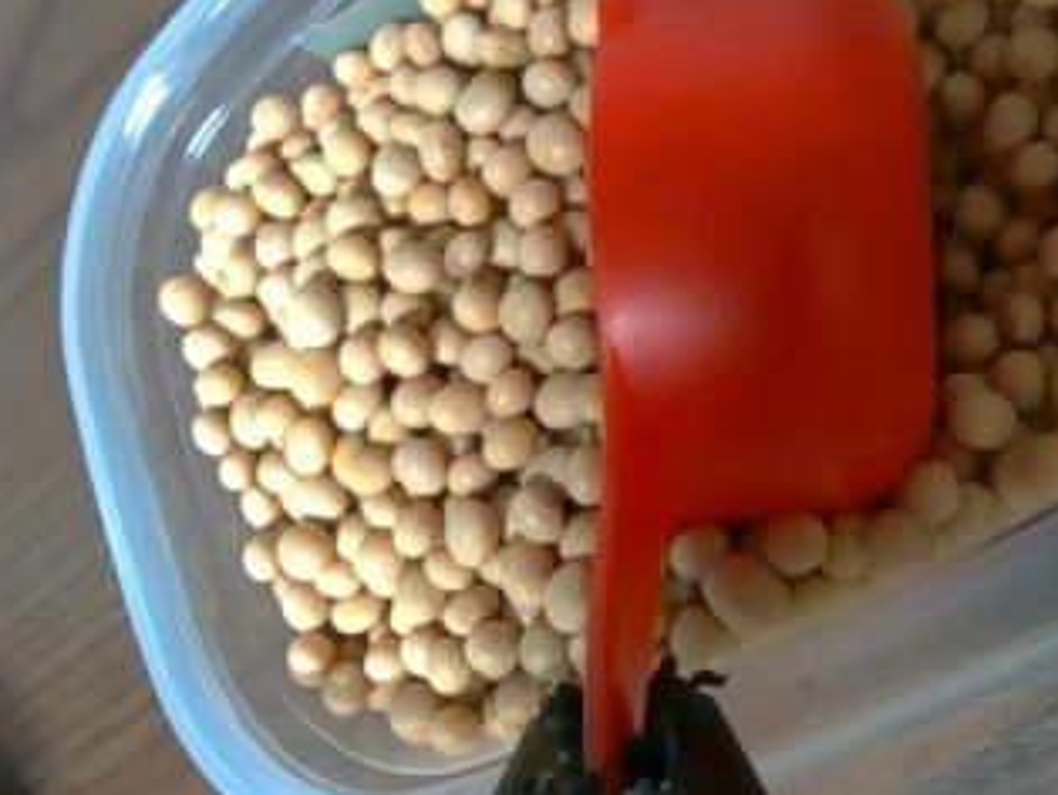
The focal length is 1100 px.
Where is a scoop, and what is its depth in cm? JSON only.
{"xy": [759, 99], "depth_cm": 10.4}
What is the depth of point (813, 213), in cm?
10.3
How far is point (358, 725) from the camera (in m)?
0.13
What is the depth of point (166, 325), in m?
0.16
